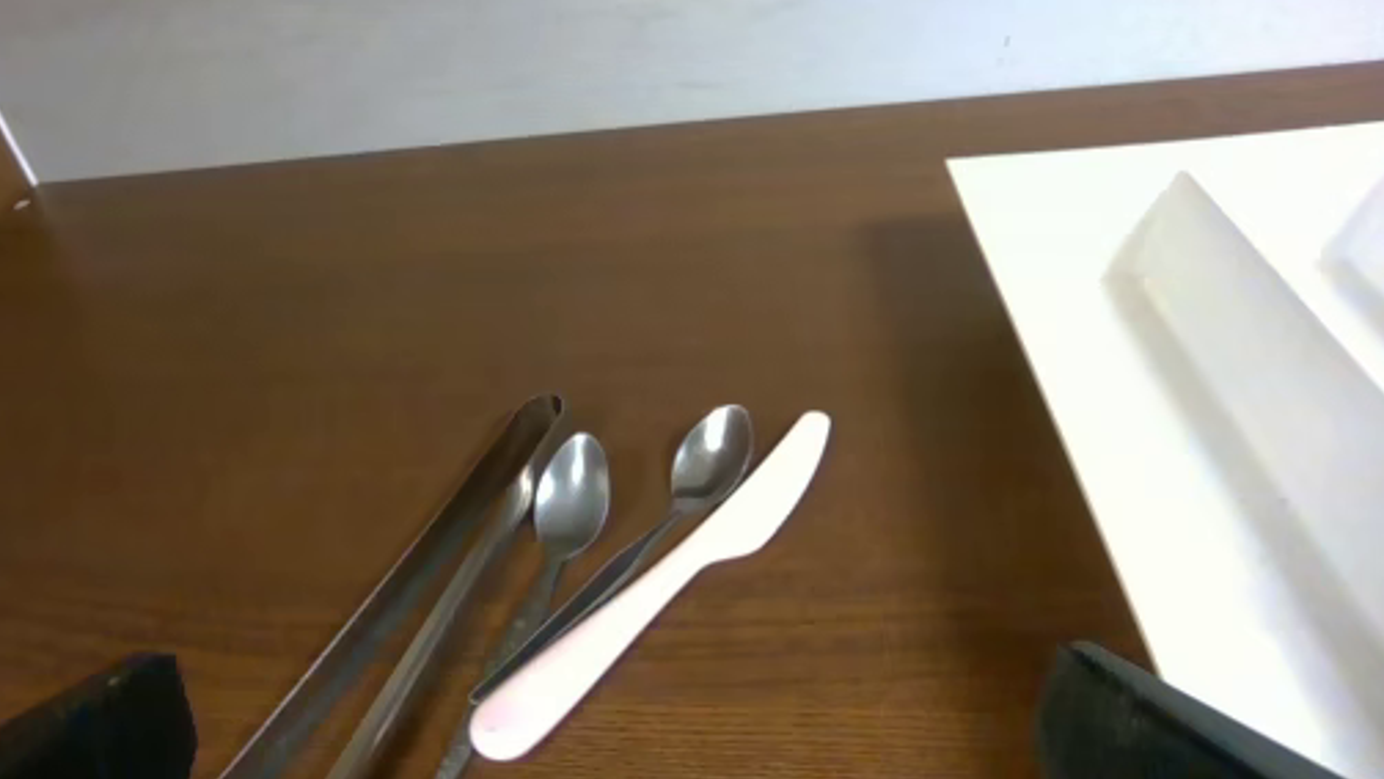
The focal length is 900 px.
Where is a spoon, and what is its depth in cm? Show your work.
Pixel: (711, 461)
Edge pixels: (471, 700), (750, 422)
Apparent size = sqrt((750 - 471)^2 + (700 - 422)^2) = 394 px
Physical size: about 13.5 cm
Distance from the camera = focal length * physical size / apparent size = 900 * 13.5 / 394 = 30.8 cm
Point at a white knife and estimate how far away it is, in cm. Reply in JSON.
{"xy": [526, 706], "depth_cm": 26.1}
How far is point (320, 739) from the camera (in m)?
0.27
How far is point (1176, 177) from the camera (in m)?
0.36
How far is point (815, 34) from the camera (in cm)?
54.9
